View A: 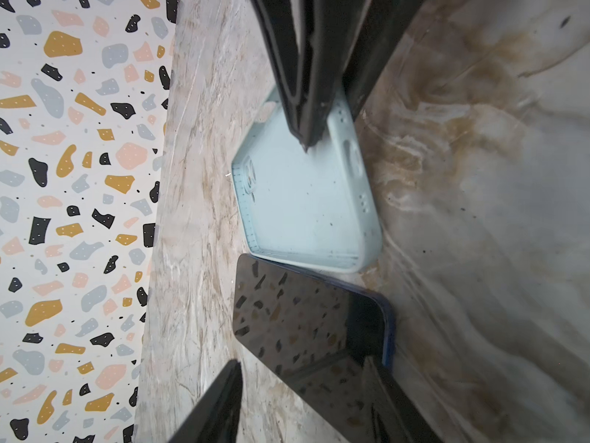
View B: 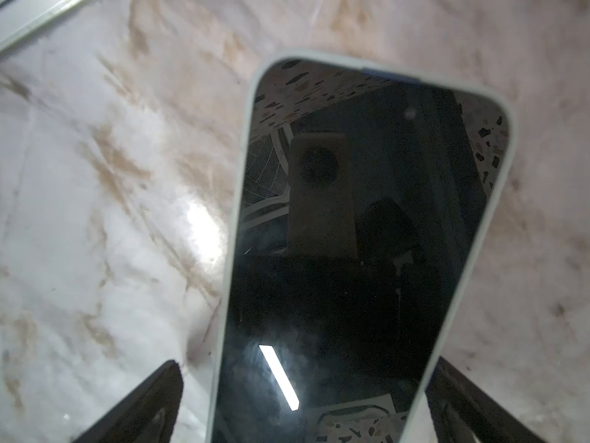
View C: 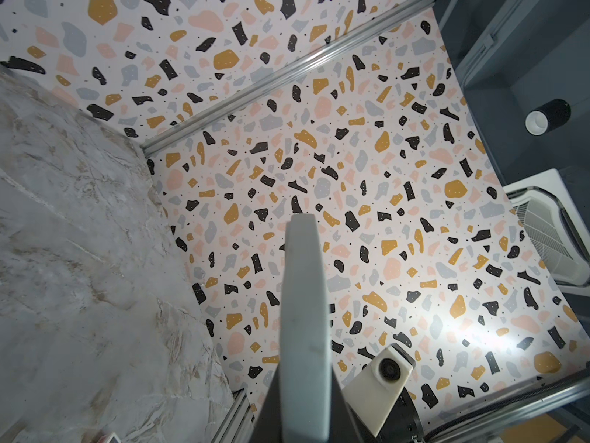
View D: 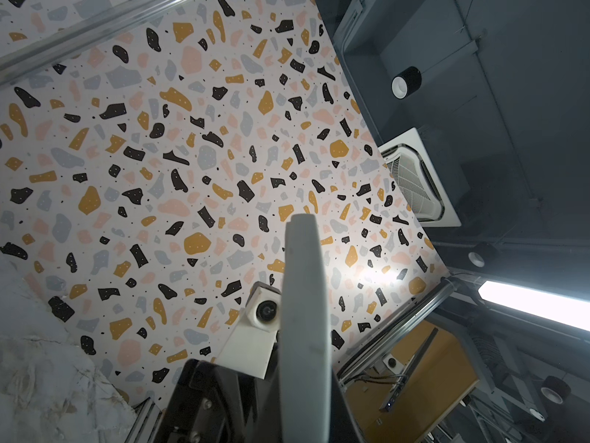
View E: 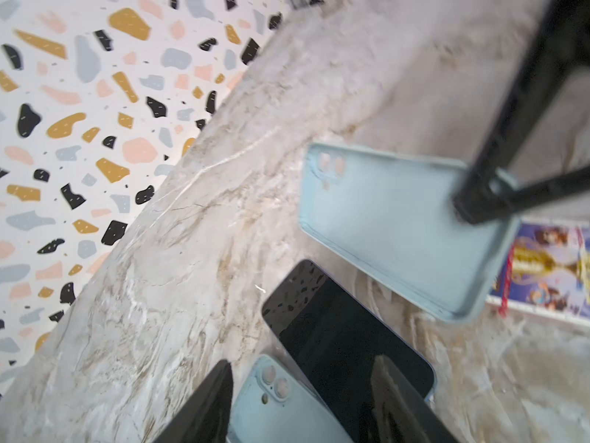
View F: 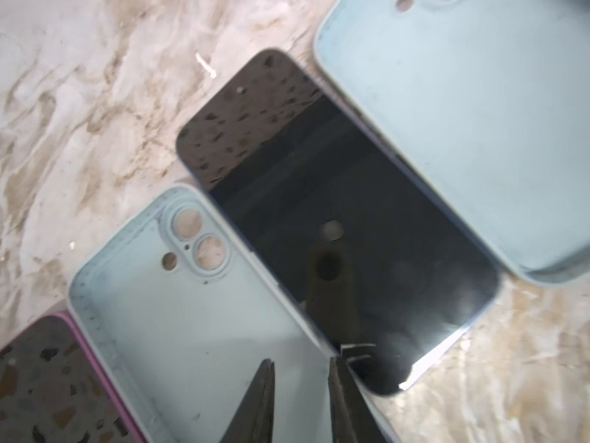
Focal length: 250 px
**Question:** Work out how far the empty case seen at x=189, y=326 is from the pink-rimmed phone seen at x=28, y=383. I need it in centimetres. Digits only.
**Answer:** 6.9

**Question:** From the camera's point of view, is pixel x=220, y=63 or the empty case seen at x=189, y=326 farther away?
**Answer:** pixel x=220, y=63

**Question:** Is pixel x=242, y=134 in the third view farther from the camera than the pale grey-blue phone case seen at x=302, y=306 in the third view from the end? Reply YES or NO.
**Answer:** YES

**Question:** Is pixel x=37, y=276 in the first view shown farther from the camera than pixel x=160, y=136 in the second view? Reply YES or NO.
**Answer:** YES

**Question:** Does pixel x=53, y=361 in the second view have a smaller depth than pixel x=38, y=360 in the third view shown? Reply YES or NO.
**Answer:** YES

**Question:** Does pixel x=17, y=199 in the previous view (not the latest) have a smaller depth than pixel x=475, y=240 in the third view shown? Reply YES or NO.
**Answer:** YES

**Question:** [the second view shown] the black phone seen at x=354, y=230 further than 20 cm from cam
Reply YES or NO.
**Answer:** NO

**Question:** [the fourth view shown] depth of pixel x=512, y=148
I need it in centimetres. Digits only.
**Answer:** 223.6

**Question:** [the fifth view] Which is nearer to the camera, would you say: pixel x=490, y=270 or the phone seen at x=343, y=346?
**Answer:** pixel x=490, y=270

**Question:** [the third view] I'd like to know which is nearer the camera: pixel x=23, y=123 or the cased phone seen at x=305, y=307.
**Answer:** cased phone seen at x=305, y=307

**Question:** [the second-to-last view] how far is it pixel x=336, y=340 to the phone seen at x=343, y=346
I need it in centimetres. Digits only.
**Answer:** 0.7

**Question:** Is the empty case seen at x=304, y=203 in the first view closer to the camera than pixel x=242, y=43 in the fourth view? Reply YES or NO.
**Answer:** YES

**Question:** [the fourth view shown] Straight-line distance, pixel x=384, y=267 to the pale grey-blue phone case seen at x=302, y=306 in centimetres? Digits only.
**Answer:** 81.2

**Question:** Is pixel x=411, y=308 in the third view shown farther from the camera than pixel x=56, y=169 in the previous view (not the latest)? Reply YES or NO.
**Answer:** YES

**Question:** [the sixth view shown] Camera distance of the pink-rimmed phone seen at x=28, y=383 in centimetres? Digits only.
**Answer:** 10.5

